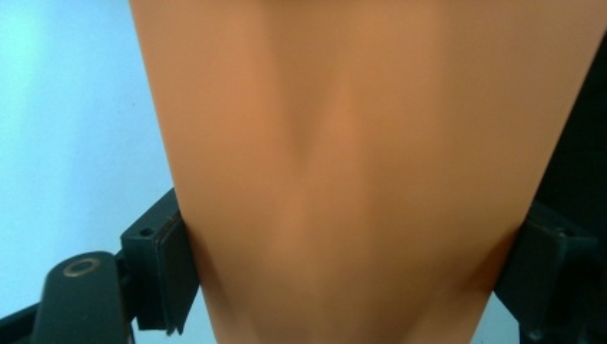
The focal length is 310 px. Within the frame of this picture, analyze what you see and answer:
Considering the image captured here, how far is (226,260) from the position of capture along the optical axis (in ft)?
0.229

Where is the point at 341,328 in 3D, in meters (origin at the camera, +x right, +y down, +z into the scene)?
(0.010, 0.040, 0.080)

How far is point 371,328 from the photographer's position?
0.261 ft

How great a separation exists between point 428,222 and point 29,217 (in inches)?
8.08

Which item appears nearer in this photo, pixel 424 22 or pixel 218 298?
pixel 424 22

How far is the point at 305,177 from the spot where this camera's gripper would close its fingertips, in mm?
57

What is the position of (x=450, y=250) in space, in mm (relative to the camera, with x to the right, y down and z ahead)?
(31, 17, 66)

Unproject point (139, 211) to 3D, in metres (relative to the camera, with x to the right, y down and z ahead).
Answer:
(-0.086, 0.021, 0.163)

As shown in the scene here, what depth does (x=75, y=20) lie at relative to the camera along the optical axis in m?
0.185

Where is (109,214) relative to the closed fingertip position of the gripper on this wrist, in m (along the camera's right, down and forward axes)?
(-0.113, 0.015, 0.051)

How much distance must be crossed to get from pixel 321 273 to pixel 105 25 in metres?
0.199

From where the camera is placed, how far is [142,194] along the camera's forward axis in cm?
16.4

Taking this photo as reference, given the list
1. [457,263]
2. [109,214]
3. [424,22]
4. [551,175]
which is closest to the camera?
[424,22]

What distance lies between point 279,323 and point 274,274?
0.058ft

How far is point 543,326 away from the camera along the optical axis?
0.061 metres

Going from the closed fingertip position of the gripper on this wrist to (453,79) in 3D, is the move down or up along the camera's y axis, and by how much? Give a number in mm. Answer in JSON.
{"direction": "up", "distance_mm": 22}

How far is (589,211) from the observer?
17.3 centimetres

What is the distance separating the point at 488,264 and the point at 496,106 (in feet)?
0.123

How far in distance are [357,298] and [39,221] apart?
182 mm

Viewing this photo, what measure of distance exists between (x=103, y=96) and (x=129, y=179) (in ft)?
0.171

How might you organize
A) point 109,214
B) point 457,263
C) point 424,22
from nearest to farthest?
point 424,22 → point 457,263 → point 109,214

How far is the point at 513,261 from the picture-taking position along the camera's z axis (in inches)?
2.64

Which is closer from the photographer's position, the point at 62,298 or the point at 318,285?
the point at 62,298

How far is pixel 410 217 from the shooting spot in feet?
0.201

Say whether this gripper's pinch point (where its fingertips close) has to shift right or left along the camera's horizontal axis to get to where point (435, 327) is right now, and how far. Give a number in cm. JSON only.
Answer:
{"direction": "right", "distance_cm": 2.4}

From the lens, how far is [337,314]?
7.7cm
